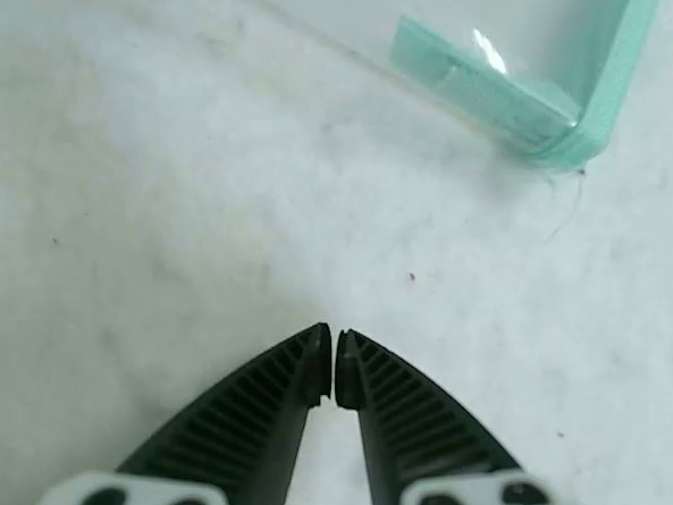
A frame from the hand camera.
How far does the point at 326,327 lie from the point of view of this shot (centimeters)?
13.8 cm
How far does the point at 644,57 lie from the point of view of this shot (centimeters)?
19.8 cm
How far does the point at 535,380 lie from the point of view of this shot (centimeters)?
17.7 cm
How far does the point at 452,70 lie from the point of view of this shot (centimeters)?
17.7 cm
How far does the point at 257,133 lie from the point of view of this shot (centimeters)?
17.7 cm
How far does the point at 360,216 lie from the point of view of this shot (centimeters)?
17.7 cm
